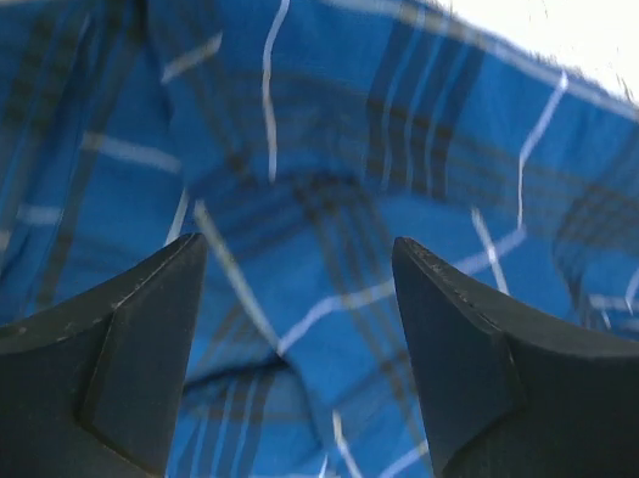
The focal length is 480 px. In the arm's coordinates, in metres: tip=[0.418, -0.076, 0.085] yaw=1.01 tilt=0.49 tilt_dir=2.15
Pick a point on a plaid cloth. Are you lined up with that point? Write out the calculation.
Plaid cloth: pixel (272, 103)
Where the gripper would land: (271, 179)
Offset right in the image ≈ 0.002 m
Offset up in the image ≈ 0.030 m
Image right, in the arm's axes = (cos(yaw), sin(yaw)) = (cos(1.01), sin(1.01)) = (0.532, 0.847)
Image up, in the arm's axes = (-sin(yaw), cos(yaw)) = (-0.847, 0.532)
Move = offset right · image right + offset up · image up = 0.002 · (0.532, 0.847) + 0.030 · (-0.847, 0.532) = (-0.024, 0.018) m
Goal = tip + move = (0.418, -0.076) + (-0.024, 0.018) = (0.394, -0.058) m
Length of the move = √((-0.024)² + 0.018²) = 0.030 m
Lined up (within 0.02 m)? 0.030 ≥ 0.02, so no
